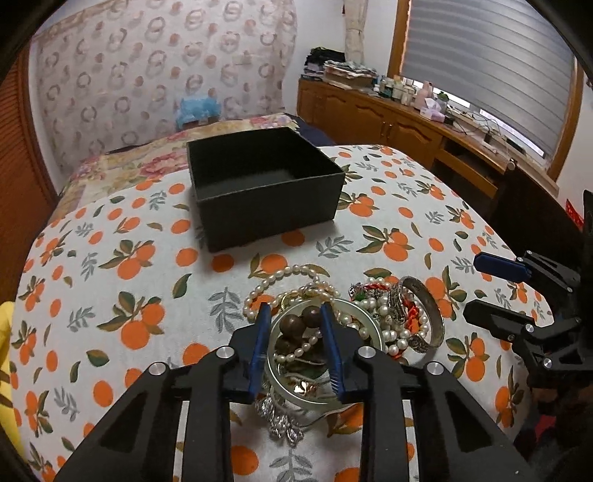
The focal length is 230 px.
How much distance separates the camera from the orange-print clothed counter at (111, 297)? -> 147 millimeters from the camera.
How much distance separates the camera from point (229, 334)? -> 146 millimeters from the camera.
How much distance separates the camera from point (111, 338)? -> 124 millimeters from the camera.
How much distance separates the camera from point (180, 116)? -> 1497 millimeters from the camera.
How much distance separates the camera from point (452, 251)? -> 223 millimeters from the camera.
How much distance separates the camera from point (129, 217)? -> 211 millimeters from the camera.
